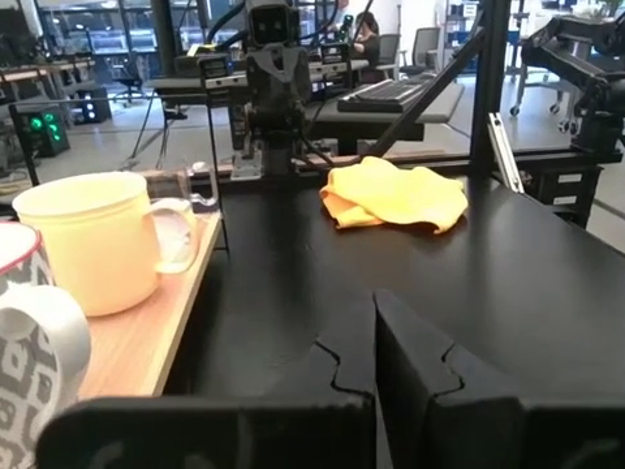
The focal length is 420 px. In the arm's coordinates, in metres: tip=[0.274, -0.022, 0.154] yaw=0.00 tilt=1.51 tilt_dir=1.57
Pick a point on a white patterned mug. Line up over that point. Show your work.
White patterned mug: at (1, 336)
Going straight down, the gripper lands: below the picture
Offset right in the picture ≈ -0.144 m
Offset up in the picture ≈ 0.044 m
Picture right, in the arm's axes = (cos(yaw), sin(yaw)) = (cos(0.00), sin(0.00)) = (1.000, 0.000)
Picture up, in the arm's axes = (-sin(yaw), cos(yaw)) = (0.000, 1.000)
Move = offset right * picture right + offset up * picture up = -0.144 * (1.000, 0.000) + 0.044 * (0.000, 1.000) = (-0.144, 0.044) m
New position = tip + move = (0.274, -0.022) + (-0.144, 0.044) = (0.130, 0.022) m
Distance to move = sqrt((-0.144)^2 + 0.044^2) = 0.151 m
Already lined up (within 0.02 m)? 0.151 >= 0.02, so no
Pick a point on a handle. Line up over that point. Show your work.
Handle: at (176, 206)
Going straight down, the gripper lands: below the picture
Offset right in the picture ≈ -0.123 m
Offset up in the picture ≈ 0.189 m
Picture right, in the arm's axes = (cos(yaw), sin(yaw)) = (cos(0.00), sin(0.00)) = (1.000, 0.000)
Picture up, in the arm's axes = (-sin(yaw), cos(yaw)) = (0.000, 1.000)
Move = offset right * picture right + offset up * picture up = -0.123 * (1.000, 0.000) + 0.189 * (0.000, 1.000) = (-0.123, 0.189) m
New position = tip + move = (0.274, -0.022) + (-0.123, 0.189) = (0.151, 0.167) m
Distance to move = sqrt((-0.123)^2 + 0.189^2) = 0.225 m
Already lined up (within 0.02 m)? 0.225 >= 0.02, so no
